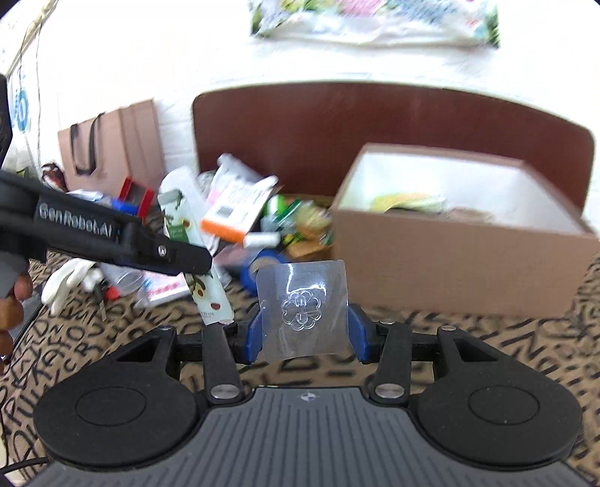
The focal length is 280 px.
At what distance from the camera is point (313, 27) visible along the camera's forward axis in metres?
0.392

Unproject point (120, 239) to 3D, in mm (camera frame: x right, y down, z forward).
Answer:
(-75, -1, 94)

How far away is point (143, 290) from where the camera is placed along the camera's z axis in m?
0.300

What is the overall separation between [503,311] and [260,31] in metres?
0.568

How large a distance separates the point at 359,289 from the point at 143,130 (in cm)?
57.0

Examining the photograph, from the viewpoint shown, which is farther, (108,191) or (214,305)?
(108,191)

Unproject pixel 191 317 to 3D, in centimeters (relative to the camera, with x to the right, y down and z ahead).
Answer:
(-13.2, 8.4, 28.8)

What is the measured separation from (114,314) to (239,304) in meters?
0.172

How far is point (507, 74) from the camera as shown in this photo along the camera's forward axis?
354 millimetres

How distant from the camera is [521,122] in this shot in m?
0.359

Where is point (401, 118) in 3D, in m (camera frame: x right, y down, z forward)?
(0.159, -0.214, 0.431)

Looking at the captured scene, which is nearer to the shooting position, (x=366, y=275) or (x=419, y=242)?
(x=419, y=242)

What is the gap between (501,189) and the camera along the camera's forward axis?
1.357ft

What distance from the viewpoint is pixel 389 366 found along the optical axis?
68 mm

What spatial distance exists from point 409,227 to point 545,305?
0.204m

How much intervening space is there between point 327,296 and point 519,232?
0.635 ft

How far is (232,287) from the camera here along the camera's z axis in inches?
13.16

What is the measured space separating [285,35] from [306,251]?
0.400 meters

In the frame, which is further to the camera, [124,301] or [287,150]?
[287,150]

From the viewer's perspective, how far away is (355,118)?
1.487 feet

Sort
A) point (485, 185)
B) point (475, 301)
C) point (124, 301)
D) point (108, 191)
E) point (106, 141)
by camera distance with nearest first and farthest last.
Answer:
point (475, 301)
point (124, 301)
point (485, 185)
point (106, 141)
point (108, 191)

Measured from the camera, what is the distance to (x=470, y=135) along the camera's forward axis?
0.406 meters

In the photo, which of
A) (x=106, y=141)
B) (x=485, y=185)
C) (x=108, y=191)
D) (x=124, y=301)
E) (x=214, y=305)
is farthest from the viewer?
(x=108, y=191)
